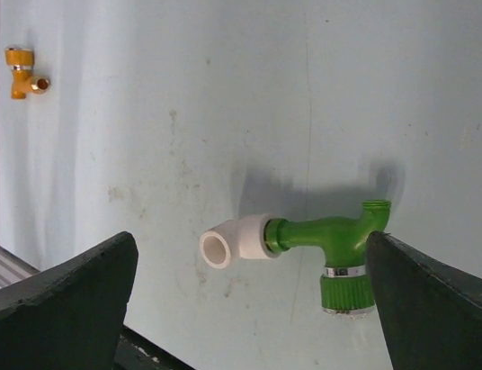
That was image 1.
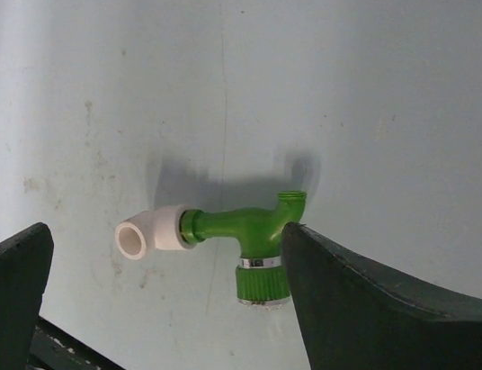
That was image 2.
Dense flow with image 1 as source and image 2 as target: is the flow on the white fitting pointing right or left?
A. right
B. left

B

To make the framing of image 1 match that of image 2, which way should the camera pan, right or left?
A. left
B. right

B

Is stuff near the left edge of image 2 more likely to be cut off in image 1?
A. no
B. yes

A

